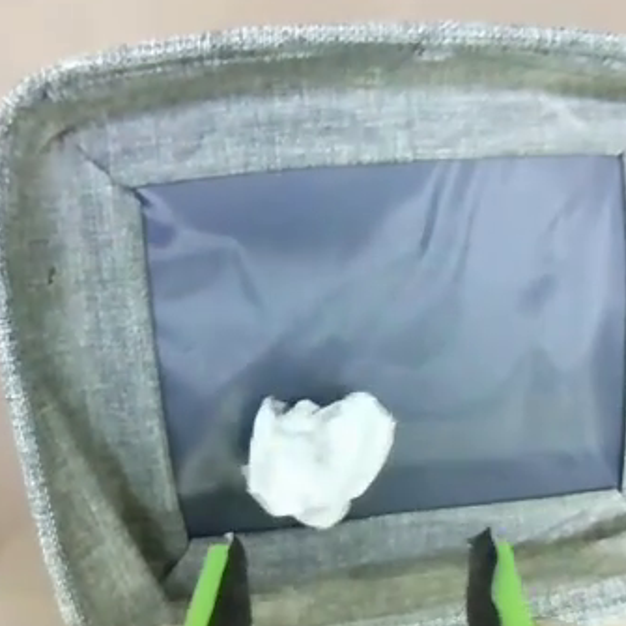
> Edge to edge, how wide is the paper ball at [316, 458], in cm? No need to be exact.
5 centimetres.
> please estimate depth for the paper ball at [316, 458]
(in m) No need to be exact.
0.28 metres.
